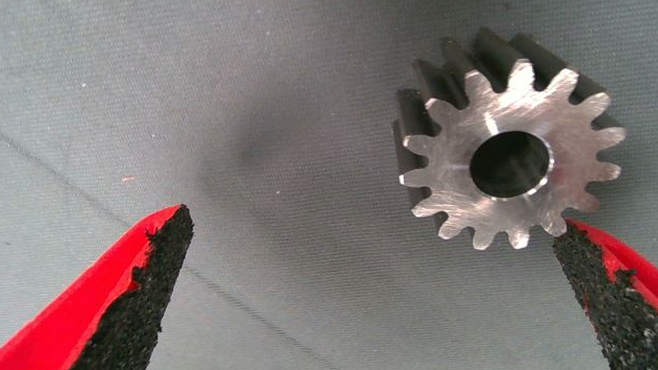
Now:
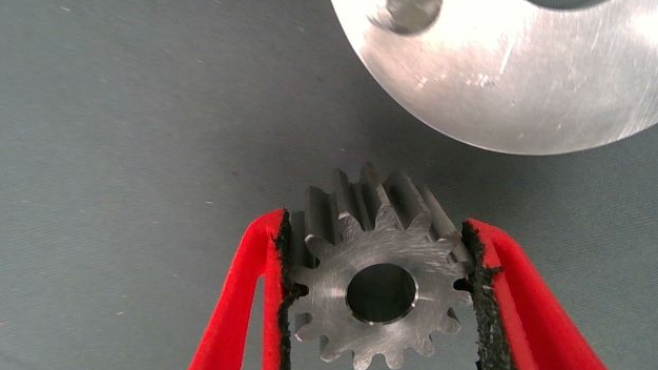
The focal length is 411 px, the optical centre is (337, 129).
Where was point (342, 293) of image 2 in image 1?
moved
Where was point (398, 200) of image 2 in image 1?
on the gripper
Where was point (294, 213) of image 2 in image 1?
on the gripper
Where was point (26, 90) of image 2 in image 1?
out of view
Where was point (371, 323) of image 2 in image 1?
moved
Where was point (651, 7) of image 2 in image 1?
out of view
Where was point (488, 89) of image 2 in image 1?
out of view
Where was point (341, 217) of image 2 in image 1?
on the gripper
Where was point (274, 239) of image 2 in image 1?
on the gripper
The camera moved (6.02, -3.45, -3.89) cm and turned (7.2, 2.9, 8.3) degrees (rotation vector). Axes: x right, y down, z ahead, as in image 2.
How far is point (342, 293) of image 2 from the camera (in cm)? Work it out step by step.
Match in image 1: it moved, so can't triangulate
Depth by eye ~ 8.6 cm
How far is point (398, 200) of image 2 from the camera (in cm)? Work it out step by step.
Match in image 1: it moves with the camera, so can't triangulate
Depth by eye ~ 9.3 cm
